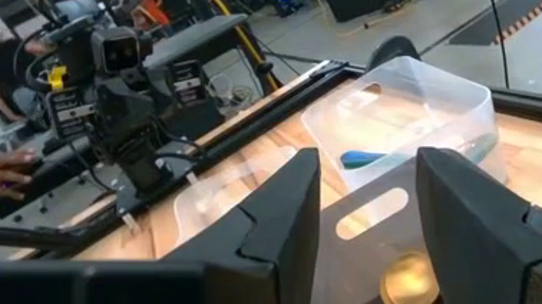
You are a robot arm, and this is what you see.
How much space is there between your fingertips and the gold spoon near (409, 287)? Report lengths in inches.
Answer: Around 9.8 in to the gold spoon near (409, 287).
